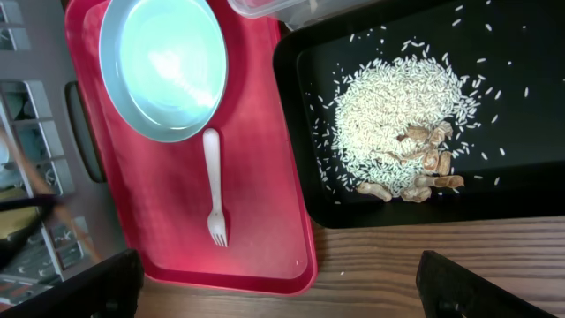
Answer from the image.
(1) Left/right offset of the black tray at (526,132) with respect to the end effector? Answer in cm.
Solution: The lateral shift required before the jaws line up with the black tray at (526,132) is 20.3 cm right.
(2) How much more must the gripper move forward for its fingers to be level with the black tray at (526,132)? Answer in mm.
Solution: In the gripper's forward direction, the gap from the tips to the black tray at (526,132) measures 152 mm.
